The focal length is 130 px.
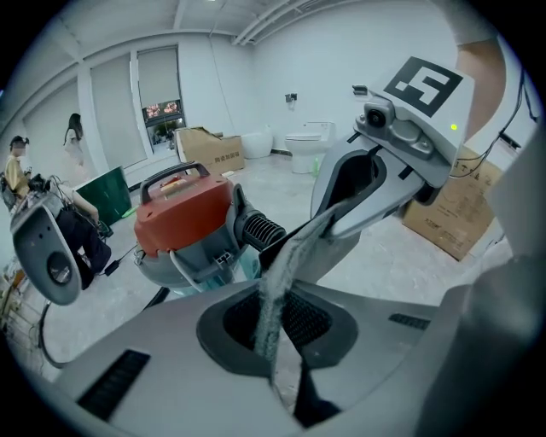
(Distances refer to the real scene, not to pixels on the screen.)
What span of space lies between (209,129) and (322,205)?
2898mm

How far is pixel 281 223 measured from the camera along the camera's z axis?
809mm

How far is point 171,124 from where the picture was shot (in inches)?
67.88

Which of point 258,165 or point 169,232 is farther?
point 258,165

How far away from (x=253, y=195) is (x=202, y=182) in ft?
3.011

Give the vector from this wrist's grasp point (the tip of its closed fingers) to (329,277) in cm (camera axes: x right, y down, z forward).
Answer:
(24.1, 21.5, 39.3)

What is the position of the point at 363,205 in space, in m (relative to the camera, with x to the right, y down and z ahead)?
(0.074, -0.009, 0.093)

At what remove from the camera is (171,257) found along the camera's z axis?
155 millimetres

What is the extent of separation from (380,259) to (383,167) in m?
0.693

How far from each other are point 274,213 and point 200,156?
1.178 meters

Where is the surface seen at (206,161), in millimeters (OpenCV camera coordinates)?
(-791, -660, 1397)

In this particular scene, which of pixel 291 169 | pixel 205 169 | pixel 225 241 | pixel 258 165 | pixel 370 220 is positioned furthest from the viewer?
pixel 258 165

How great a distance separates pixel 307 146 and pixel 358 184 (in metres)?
1.387

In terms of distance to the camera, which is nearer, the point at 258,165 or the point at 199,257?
the point at 199,257

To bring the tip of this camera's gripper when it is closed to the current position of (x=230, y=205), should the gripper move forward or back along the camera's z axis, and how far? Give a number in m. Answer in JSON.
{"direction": "forward", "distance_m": 0.097}

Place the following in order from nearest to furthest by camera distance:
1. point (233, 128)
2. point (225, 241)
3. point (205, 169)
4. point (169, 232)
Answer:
point (169, 232), point (225, 241), point (205, 169), point (233, 128)

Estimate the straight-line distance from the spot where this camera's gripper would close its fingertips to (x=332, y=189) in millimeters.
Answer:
94

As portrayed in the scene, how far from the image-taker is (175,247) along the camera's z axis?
15.7 cm

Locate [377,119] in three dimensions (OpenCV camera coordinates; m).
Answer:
(0.094, -0.087, 0.079)

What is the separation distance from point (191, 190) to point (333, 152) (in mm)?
206

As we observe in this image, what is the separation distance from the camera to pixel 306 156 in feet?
4.632

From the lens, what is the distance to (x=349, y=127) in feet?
4.457

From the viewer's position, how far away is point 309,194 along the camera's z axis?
3.620ft

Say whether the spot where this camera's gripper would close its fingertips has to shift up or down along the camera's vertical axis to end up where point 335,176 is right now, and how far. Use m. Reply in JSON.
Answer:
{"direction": "up", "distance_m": 0.092}

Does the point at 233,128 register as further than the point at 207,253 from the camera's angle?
Yes

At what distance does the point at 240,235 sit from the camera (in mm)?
194

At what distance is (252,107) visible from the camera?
89.67 inches
